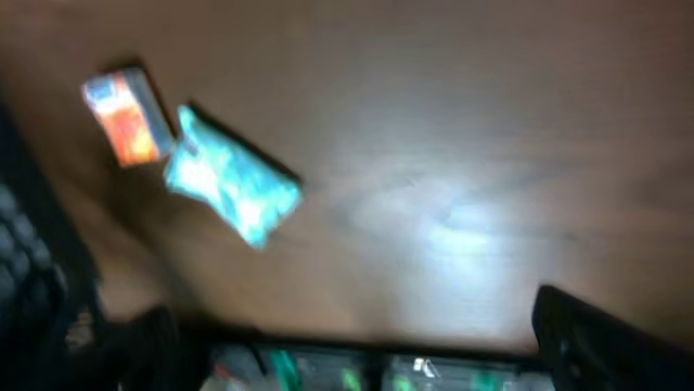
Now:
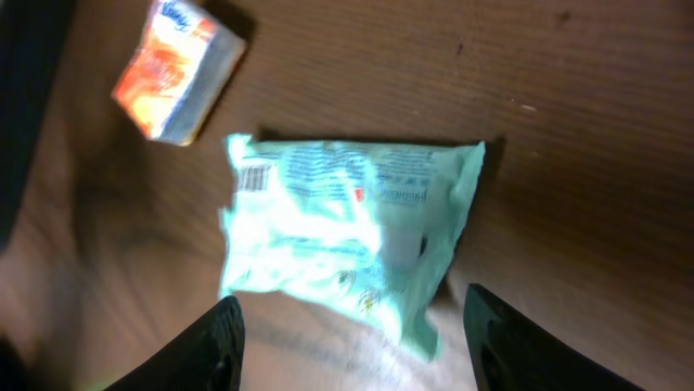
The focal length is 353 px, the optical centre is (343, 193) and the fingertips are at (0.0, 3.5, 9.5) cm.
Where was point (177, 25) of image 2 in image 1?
[108, 97]
